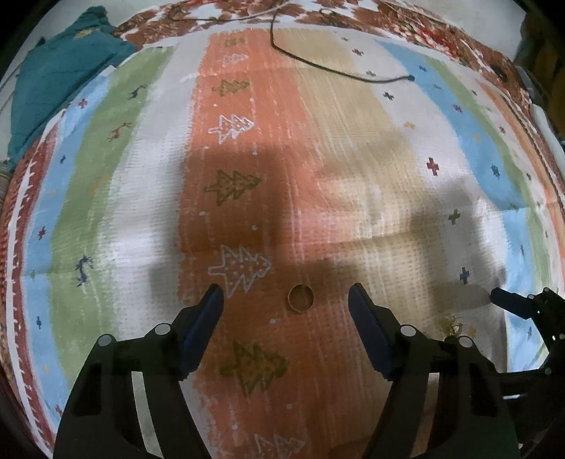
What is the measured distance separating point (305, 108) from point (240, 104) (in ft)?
0.21

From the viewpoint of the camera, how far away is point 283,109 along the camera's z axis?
187 millimetres

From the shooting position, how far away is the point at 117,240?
0.436ft

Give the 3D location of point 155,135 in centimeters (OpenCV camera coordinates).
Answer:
(-12.9, -9.6, 17.1)

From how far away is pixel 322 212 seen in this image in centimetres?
15.4

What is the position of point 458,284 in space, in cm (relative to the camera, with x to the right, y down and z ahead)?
(15.1, 4.5, 14.2)

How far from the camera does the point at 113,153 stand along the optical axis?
6.48 inches

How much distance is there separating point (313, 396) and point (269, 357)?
0.138 feet

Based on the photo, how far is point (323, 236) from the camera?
0.15m

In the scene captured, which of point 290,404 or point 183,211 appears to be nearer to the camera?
point 290,404

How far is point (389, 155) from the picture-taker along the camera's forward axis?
174 mm

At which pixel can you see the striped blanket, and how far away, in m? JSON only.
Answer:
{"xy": [353, 170], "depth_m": 0.167}

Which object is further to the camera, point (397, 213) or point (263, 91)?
point (263, 91)

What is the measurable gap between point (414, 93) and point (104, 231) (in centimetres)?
39.1

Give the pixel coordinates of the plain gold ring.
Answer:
(300, 298)

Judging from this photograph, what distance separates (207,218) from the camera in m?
0.14

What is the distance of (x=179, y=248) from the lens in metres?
0.14

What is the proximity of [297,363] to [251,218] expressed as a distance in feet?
0.33

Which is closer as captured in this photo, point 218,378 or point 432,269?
point 218,378
